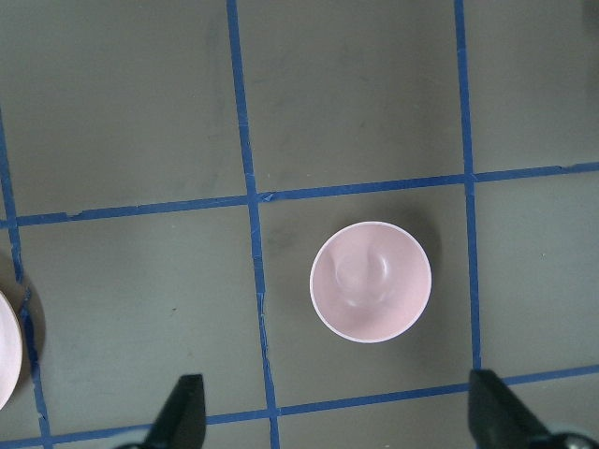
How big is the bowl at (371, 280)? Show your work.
Real size: about 11.8 cm
Opposite edges: (370, 222), (370, 342)
Apparent size = 342 - 222 = 120 px
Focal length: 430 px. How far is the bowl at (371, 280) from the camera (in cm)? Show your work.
Distance = focal length * real size / apparent size = 430 * 11.8 / 120 = 42.3 cm
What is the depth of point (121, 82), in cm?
42.8
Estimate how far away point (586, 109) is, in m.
0.470
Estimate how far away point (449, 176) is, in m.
0.467
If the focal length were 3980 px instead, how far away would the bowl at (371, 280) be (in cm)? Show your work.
Distance = focal length * real size / apparent size = 3980 * 11.8 / 120 = 391.4 cm
